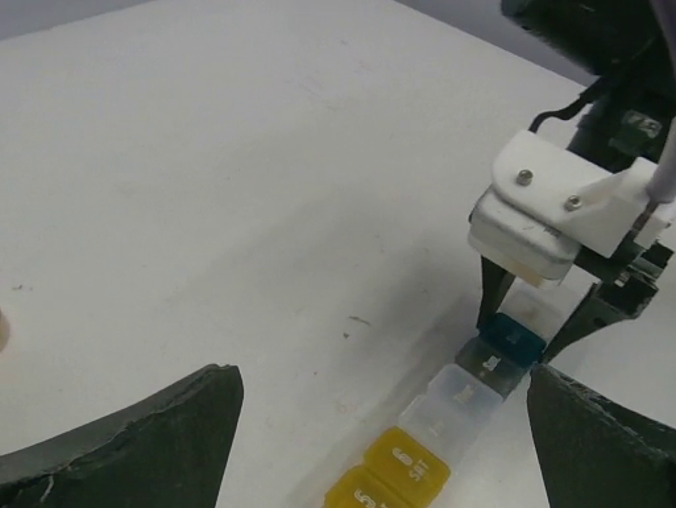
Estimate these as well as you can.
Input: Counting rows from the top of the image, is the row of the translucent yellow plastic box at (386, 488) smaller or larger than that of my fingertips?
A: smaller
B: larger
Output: B
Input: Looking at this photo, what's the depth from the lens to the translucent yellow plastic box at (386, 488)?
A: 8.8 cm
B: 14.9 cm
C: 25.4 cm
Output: C
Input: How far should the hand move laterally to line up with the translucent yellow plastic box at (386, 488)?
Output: Right: 0.3 cm.
